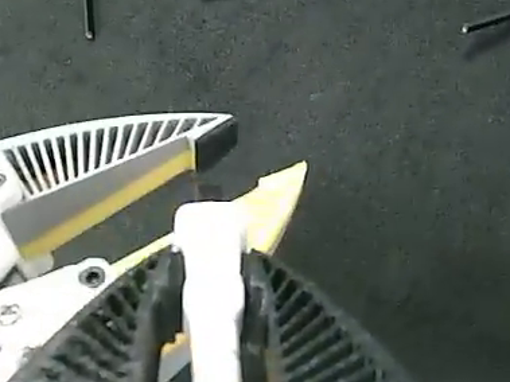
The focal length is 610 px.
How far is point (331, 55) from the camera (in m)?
0.27
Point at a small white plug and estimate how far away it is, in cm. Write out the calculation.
Pixel: (211, 297)
Endpoints: (182, 308), (244, 308)
Size in pixels = 244 - 182 = 62 px
Physical size ≈ 1.2 cm
Depth = focal length * physical size / size in pixels = 610 * 1.2 / 62 = 11.8 cm
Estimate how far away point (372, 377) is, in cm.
9.6
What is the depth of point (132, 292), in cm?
11.7
